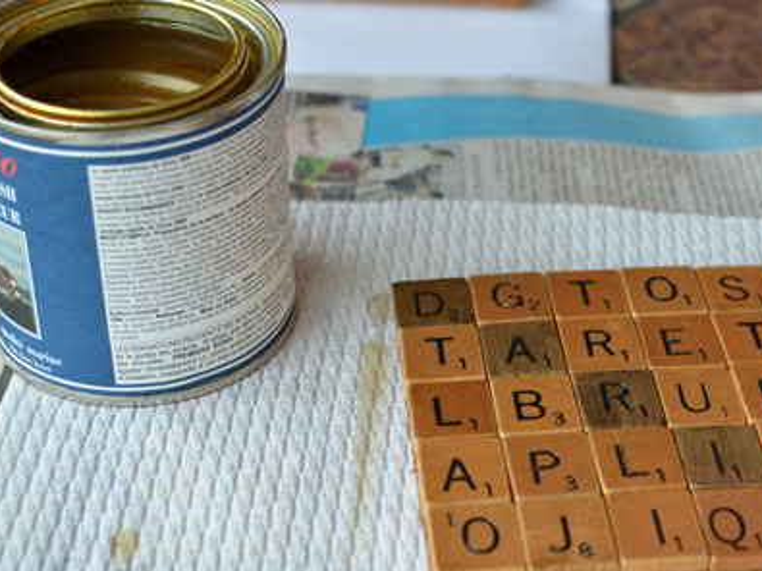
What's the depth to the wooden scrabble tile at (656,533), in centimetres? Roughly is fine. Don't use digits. Thirty-six centimetres.
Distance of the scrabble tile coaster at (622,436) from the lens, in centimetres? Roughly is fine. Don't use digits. Thirty-eight centimetres.
